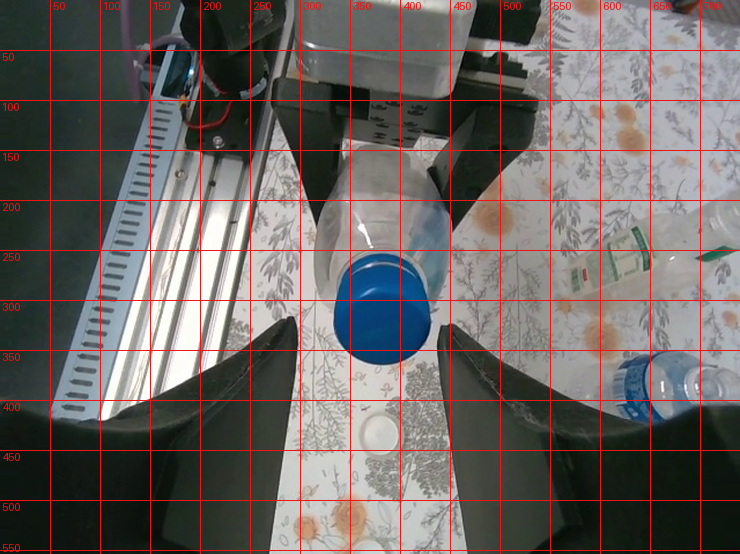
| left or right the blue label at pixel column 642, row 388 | Right. |
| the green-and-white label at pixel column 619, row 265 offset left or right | 22.3 cm to the right. |
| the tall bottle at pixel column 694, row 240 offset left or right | 24.2 cm to the right. |
